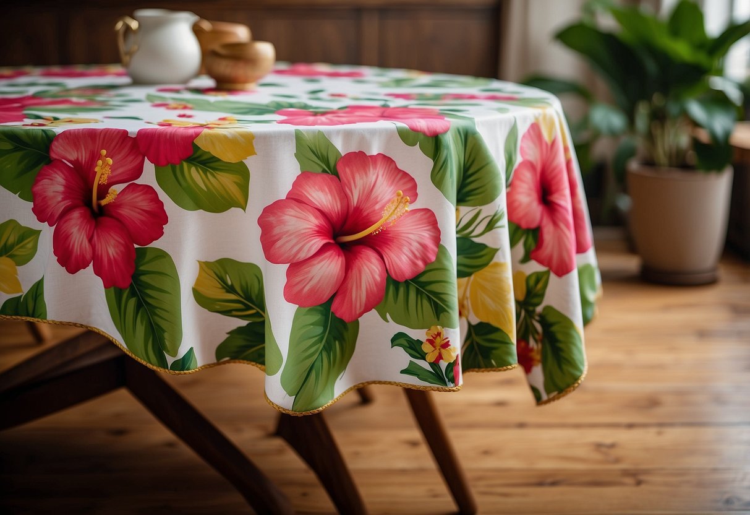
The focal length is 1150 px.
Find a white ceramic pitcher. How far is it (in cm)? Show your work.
Pixel: (159, 46)
Edges: (115, 28), (200, 62)
Size in pixels = √((200 - 115)² + (62 - 28)²) = 92 px
Real size ≈ 16.6 cm
Distance = focal length · real size / size in pixels = 1150 · 16.6 / 92 = 207.5 cm
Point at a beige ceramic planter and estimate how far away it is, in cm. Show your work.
Pixel: (679, 221)
Edges: (671, 169), (687, 283)
Size in pixels = √((687 - 671)² + (283 - 169)²) = 115 px
Real size ≈ 32.9 cm
Distance = focal length · real size / size in pixels = 1150 · 32.9 / 115 = 329.0 cm
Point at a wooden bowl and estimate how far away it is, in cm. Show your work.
Pixel: (240, 64)
Edges: (206, 71), (275, 56)
Size in pixels = √((275 - 206)² + (71 - 56)²) = 71 px
Real size ≈ 12.4 cm
Distance = focal length · real size / size in pixels = 1150 · 12.4 / 71 = 200.8 cm
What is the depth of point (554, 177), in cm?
178.8
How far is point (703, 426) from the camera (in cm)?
238.3
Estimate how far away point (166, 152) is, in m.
1.575
